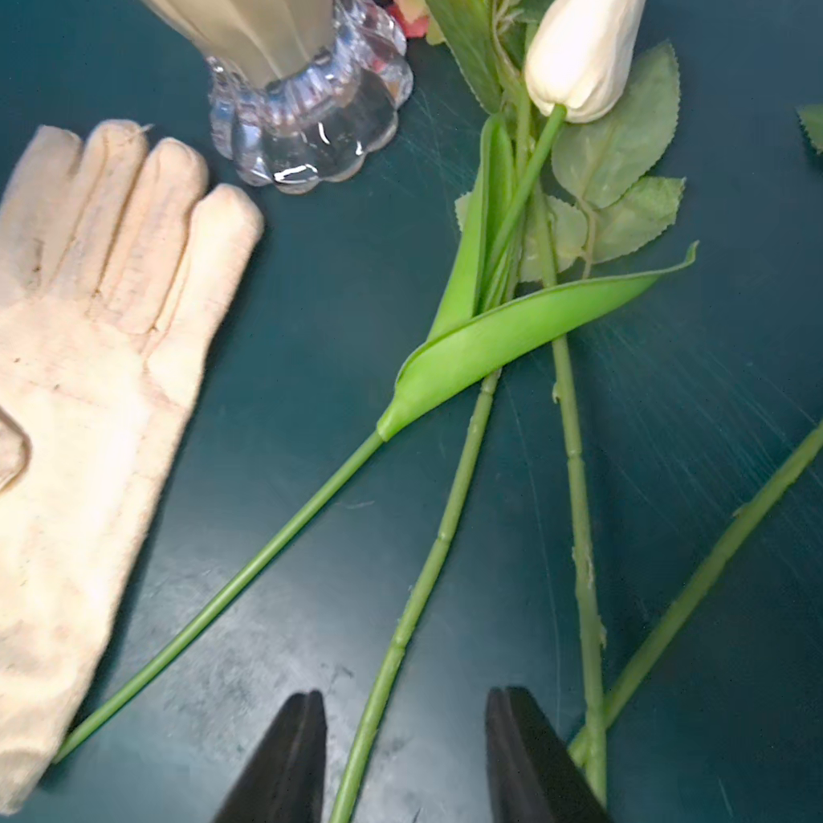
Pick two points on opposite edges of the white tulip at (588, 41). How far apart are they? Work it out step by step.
Physical size ≈ 3.3 cm
Edge pixels: (537, 29), (633, 52)
Size in the image = sqrt((633 - 537)^2 + (52 - 29)^2) = 99 px
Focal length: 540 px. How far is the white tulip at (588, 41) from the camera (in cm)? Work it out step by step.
Distance = focal length * physical size / size in the image = 540 * 3.3 / 99 = 18.0 cm
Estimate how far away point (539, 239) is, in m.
0.196
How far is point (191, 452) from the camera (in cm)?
22.0
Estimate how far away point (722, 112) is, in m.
0.203
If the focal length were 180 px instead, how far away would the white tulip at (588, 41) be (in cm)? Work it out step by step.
Distance = focal length * physical size / size in the image = 180 * 3.3 / 99 = 6.0 cm
